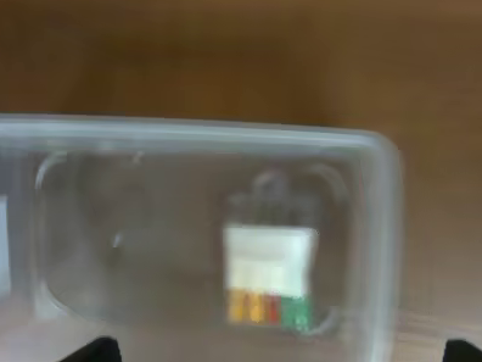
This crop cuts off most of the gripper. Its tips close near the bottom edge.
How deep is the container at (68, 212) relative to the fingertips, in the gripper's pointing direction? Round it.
The container at (68, 212) lies ahead of the gripper tips, along the gripper axis, by 25 centimetres.
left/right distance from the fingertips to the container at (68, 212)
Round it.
The arm's lateral step to align the jaws with the container at (68, 212) is 19 centimetres to the left.
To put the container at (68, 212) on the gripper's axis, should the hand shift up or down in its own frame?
For pointing at the container at (68, 212), the required vertical shift in the gripper's own frame is down.
